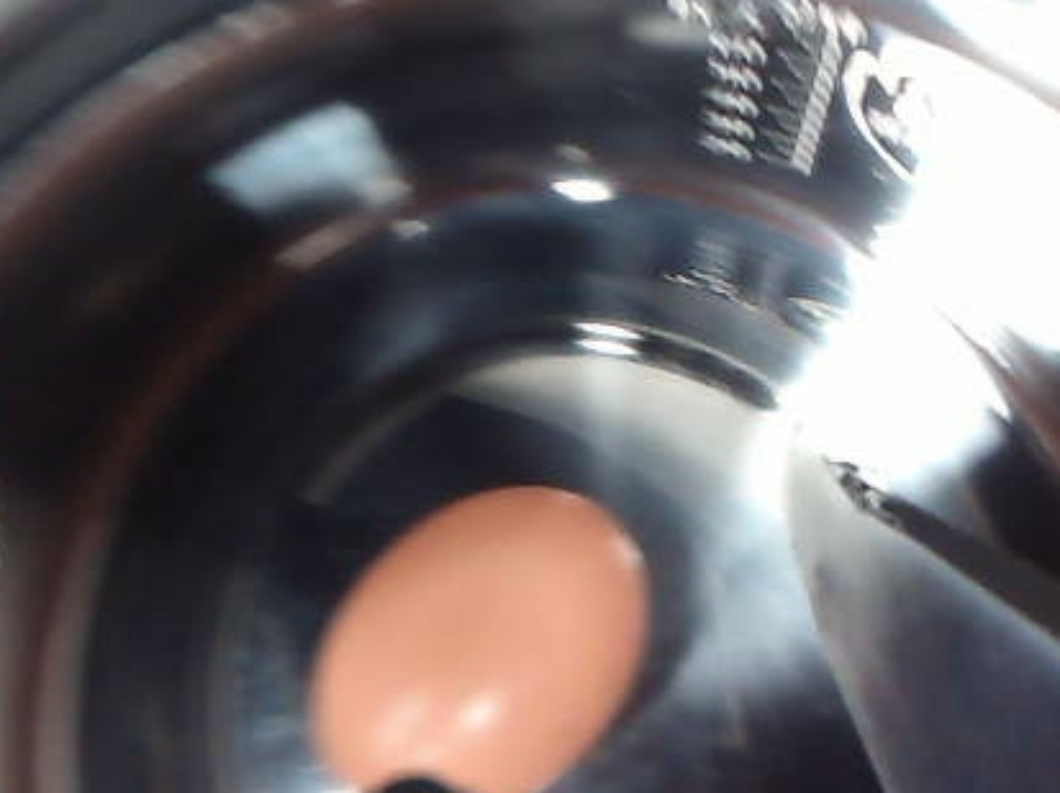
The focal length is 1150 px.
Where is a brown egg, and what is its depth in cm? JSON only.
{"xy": [481, 642], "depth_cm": 17.1}
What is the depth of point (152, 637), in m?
0.214
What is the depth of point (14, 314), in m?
0.183
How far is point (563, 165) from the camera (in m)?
0.211
